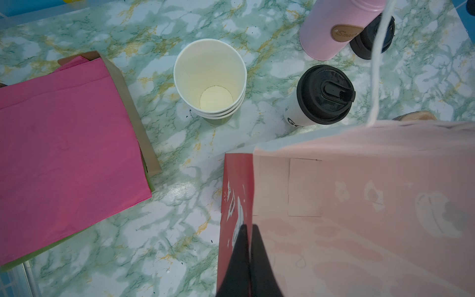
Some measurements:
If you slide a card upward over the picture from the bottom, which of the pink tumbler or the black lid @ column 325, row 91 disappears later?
the pink tumbler
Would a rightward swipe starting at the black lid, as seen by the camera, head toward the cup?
no
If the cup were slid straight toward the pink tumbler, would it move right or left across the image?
right
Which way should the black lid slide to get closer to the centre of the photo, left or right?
left
